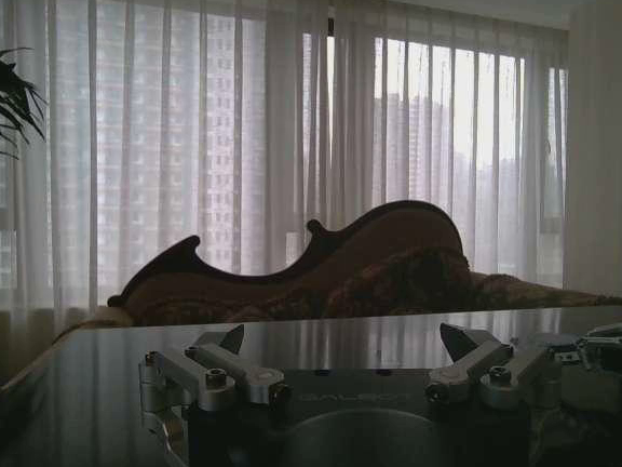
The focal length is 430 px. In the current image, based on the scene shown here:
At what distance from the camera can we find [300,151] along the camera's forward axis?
2600 millimetres

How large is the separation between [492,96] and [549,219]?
1002 millimetres

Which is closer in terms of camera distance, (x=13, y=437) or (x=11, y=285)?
(x=13, y=437)

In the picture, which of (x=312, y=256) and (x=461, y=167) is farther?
(x=461, y=167)

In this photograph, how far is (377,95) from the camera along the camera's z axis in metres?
2.730

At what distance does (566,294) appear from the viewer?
1500 millimetres

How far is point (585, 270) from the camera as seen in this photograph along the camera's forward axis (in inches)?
92.99

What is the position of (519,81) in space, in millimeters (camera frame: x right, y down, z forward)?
(1495, -1087, 2993)

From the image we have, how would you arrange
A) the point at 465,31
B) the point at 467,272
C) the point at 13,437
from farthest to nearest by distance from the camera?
the point at 465,31 → the point at 467,272 → the point at 13,437

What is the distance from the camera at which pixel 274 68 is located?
254.2 cm

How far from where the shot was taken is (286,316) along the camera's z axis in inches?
68.53

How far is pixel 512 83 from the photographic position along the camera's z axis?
2.978 m

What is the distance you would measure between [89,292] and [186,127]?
1.053 m

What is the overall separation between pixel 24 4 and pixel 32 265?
4.430ft

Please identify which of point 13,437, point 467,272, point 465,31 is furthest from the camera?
point 465,31

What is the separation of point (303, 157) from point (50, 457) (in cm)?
237.7

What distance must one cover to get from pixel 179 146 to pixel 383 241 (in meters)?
1.269

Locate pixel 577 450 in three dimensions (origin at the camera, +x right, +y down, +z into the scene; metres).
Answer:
(0.221, 0.180, 0.345)

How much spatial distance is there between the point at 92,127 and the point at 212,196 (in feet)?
2.365

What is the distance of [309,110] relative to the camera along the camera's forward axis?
261.0 centimetres

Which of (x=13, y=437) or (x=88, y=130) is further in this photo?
(x=88, y=130)

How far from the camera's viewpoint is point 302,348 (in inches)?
22.59

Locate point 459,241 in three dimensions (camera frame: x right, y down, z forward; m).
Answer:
(0.768, 0.041, 2.185)
